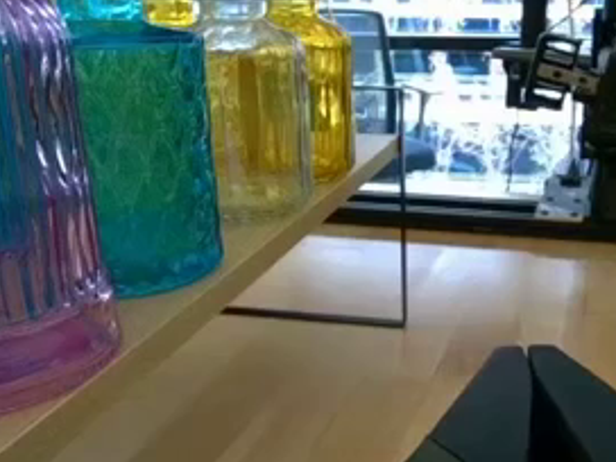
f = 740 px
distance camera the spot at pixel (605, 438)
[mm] about 70 mm
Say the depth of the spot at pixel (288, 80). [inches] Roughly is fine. about 14 in
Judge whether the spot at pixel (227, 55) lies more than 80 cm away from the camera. no
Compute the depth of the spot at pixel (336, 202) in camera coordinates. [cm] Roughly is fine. about 41 cm
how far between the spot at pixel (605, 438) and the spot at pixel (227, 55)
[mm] about 307 mm
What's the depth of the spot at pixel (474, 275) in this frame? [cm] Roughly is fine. about 64 cm
